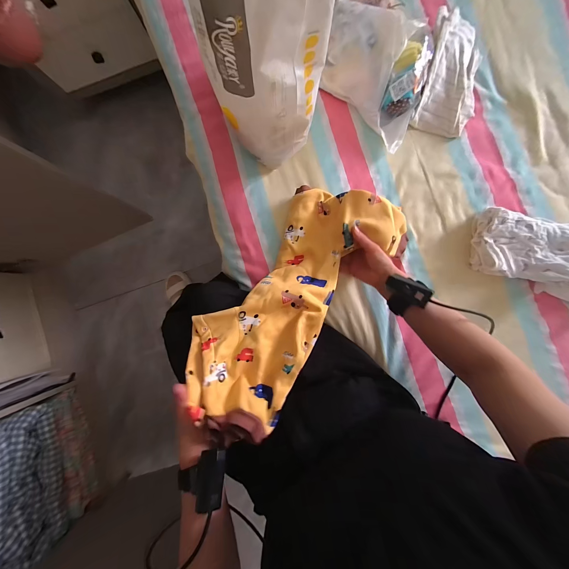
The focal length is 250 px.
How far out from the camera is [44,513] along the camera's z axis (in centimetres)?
71.9

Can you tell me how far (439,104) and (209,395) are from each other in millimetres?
742

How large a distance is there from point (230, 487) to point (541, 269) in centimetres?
75.4

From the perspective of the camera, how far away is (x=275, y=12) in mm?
250

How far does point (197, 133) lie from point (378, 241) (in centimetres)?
49.1

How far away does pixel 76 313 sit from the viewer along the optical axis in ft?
3.184

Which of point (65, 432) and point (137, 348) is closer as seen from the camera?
point (65, 432)

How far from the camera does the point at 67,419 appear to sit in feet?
2.747

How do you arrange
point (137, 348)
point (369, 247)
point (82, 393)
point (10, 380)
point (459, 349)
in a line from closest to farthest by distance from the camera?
point (459, 349) < point (369, 247) < point (10, 380) < point (82, 393) < point (137, 348)

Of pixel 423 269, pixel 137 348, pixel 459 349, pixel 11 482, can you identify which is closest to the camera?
pixel 459 349

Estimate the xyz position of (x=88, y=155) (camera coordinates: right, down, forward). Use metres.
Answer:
(-0.776, -0.512, 0.971)

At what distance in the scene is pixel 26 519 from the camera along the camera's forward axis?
67.5cm

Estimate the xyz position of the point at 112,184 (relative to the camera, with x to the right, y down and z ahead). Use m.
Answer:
(-0.689, -0.402, 0.984)

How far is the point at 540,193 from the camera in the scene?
533 millimetres

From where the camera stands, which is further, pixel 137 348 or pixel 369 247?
pixel 137 348

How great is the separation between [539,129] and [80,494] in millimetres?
1630

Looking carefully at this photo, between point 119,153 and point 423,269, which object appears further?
point 119,153

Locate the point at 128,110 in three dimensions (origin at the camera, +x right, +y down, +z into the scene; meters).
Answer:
(-0.603, -0.673, 0.951)

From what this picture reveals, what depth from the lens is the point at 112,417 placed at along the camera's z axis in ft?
3.240

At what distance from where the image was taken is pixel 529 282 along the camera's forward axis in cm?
52.5

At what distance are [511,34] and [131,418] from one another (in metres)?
1.679

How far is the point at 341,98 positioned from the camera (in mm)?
549

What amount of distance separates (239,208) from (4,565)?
1031 millimetres
